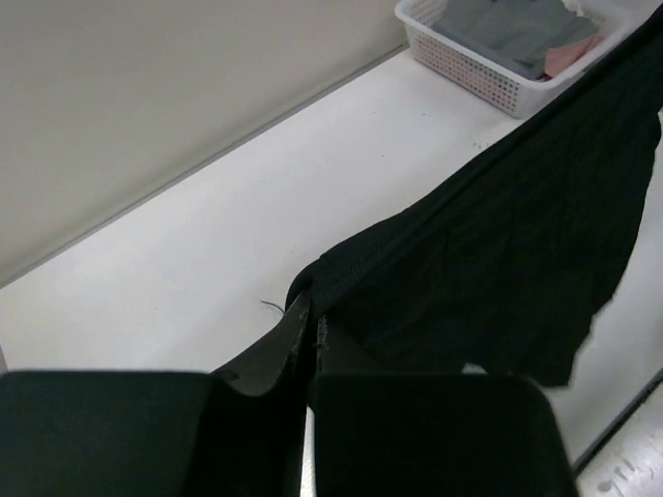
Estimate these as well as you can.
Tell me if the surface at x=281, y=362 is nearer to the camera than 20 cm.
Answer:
Yes
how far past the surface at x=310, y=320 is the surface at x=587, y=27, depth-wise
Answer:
58.5 cm
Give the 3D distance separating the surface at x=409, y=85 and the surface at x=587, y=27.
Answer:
31.4 cm
